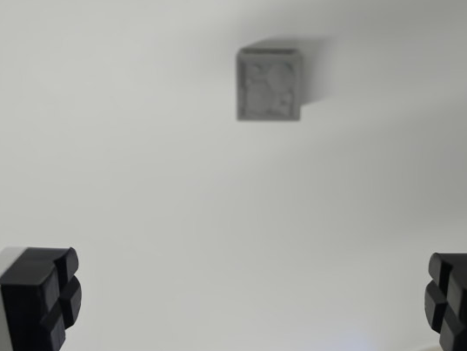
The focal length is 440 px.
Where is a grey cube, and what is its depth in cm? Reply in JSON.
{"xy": [268, 72], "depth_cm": 35.7}
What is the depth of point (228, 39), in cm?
40.0
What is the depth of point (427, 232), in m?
0.453
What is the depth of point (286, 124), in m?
0.422
